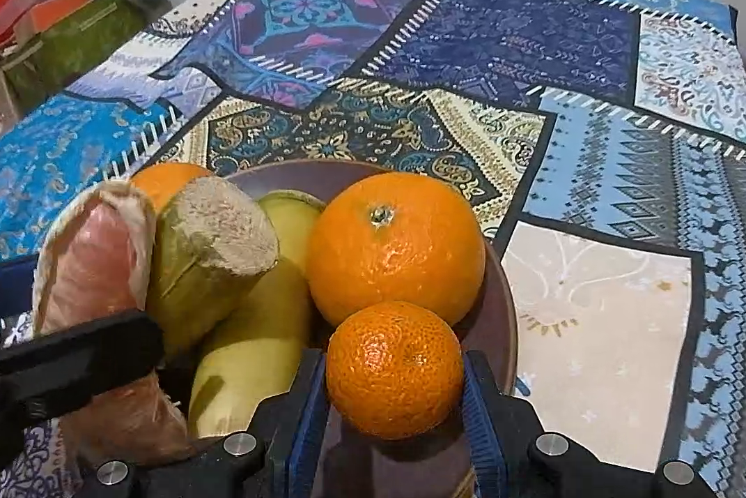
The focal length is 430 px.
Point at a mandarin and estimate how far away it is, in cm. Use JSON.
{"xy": [393, 358], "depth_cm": 10.2}
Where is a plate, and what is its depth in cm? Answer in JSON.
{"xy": [377, 494], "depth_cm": 12.0}
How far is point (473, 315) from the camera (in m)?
0.15
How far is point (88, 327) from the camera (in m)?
0.08
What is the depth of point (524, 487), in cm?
6.8
